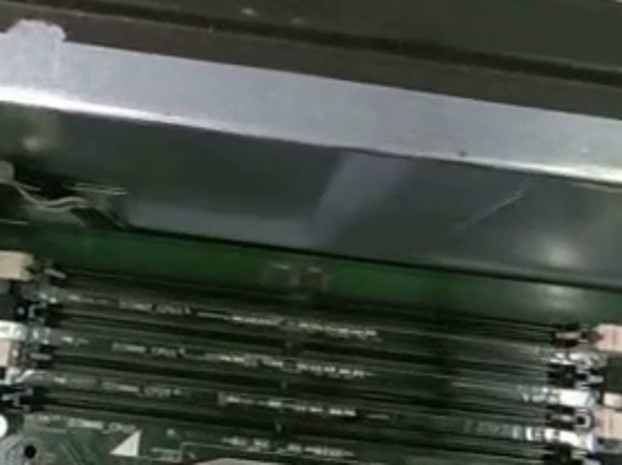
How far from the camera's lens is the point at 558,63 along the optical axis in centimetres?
8.6

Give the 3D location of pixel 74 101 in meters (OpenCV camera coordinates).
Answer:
(-0.022, -0.012, 0.082)

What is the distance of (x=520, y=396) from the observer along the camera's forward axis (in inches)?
9.10

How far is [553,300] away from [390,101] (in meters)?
0.164

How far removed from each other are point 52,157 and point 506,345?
0.126m

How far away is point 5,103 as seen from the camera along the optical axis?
0.271 ft

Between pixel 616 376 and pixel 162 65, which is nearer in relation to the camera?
pixel 162 65

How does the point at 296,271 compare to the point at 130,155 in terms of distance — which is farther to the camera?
the point at 296,271

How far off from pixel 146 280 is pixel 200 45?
14.9 centimetres

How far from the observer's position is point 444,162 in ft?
0.280

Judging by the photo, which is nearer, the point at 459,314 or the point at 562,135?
the point at 562,135

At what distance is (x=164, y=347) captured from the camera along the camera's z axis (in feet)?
0.735

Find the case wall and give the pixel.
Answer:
(251, 103)

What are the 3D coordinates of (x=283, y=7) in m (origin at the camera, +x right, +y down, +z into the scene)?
(-0.003, -0.021, 0.083)

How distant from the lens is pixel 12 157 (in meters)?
0.175

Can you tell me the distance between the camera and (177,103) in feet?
0.271

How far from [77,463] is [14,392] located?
0.027 meters

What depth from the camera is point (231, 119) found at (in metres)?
0.083
